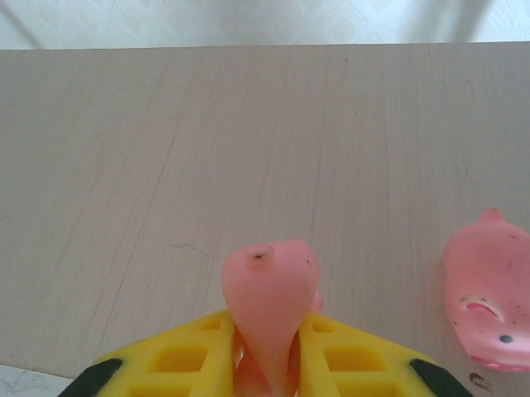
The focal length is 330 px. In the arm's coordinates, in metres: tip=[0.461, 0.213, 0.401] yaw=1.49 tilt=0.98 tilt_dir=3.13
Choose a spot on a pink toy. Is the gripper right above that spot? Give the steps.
Pink toy: pixel (486, 256)
Where the gripper would land: (266, 326)
Gap right in the picture ≈ 0.071 m
Gap up in the picture ≈ 0.022 m
Picture right, in the arm's axes = (cos(yaw), sin(yaw)) = (cos(1.49), sin(1.49)) = (0.081, 0.997)
Picture up, in the arm's axes = (-sin(yaw), cos(yaw)) = (-0.997, 0.081)
Move = gap right × picture right + gap up × picture up = 0.071 × (0.081, 0.997) + 0.022 × (-0.997, 0.081) = (-0.016, 0.073) m
Goal = tip + move = (0.461, 0.213) + (-0.016, 0.073) = (0.445, 0.286) m
Distance to move = √((-0.016)² + 0.073²) = 0.075 m
Lined up (within 0.02 m)? 0.075 ≥ 0.02, so no
